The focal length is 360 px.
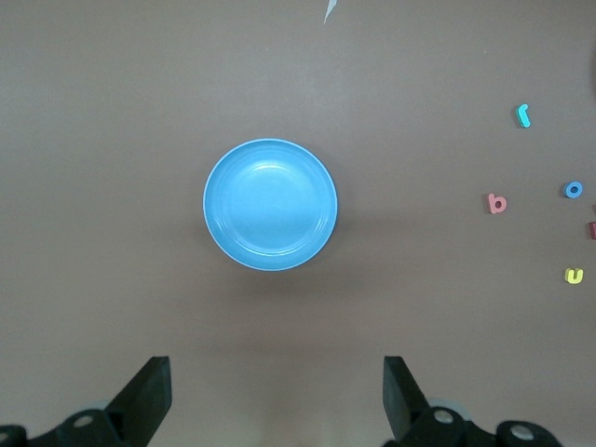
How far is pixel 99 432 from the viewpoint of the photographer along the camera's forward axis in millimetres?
98

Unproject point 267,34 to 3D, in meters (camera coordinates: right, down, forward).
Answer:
(-0.047, -0.270, 0.503)

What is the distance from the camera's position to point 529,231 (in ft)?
1.852

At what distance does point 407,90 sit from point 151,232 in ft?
1.445

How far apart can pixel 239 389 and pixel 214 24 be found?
57.6 centimetres

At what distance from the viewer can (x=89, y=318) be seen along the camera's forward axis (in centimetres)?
59.1

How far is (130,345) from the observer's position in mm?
602

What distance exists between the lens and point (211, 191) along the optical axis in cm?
53.0

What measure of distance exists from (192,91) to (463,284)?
51.3 cm

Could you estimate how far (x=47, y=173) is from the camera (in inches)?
21.31

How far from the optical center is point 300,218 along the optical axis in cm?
54.9

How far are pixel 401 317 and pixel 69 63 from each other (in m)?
0.631

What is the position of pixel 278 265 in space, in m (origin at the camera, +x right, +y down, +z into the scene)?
(-0.033, 0.058, 0.550)

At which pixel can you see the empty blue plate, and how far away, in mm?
[270,204], 546 mm

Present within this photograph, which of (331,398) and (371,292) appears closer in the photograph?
(371,292)

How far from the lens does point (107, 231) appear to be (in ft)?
1.839

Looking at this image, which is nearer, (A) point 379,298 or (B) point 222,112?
(B) point 222,112

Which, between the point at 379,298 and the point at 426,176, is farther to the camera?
the point at 379,298
